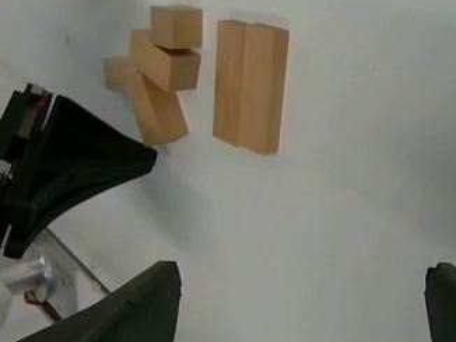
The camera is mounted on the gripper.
What's the actual width across the small cube at pixel (176, 25)? Tell me briefly.
I'd say 0.033 m.

width of the smaller tan block at pixel (157, 110)? Tell me briefly.
Approximately 0.033 m.

Along its longest axis, how long is the smaller tan block at pixel (157, 110)? Tell me briefly.
That's around 0.048 m.

Guess how far the small cube at pixel (176, 25) is from the lens. Tell me briefly.
About 0.351 m from the camera.

